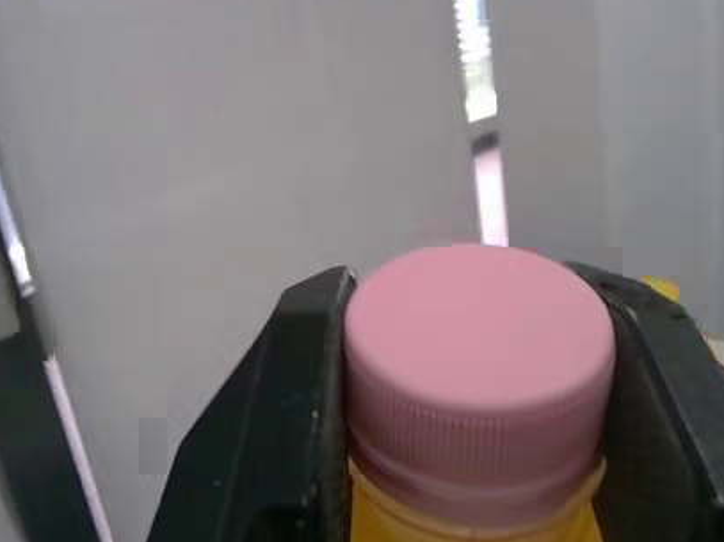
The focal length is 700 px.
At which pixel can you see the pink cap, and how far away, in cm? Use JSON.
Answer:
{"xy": [477, 350], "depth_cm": 7.4}

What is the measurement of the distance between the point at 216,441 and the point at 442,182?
0.867 metres

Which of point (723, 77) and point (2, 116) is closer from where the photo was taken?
point (2, 116)

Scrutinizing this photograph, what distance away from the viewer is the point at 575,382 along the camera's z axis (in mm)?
69

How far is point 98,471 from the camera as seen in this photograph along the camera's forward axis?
63.7cm

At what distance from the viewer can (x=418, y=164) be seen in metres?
0.877

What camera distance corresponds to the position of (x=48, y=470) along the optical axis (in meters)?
0.609

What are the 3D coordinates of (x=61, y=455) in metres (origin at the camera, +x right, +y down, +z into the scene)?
(-0.252, 0.155, 0.612)

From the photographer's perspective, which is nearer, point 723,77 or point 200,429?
point 200,429

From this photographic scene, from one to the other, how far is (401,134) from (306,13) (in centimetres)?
19.4

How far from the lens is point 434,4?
0.840m

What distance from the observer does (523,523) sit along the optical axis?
74mm

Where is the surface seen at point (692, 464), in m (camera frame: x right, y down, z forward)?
(0.029, 0.017, 0.060)

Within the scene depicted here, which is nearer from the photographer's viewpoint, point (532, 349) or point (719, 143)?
point (532, 349)

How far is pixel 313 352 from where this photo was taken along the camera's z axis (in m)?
0.073

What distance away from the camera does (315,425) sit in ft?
0.213

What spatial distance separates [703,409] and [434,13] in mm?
850

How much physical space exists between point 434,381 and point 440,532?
0.018 m
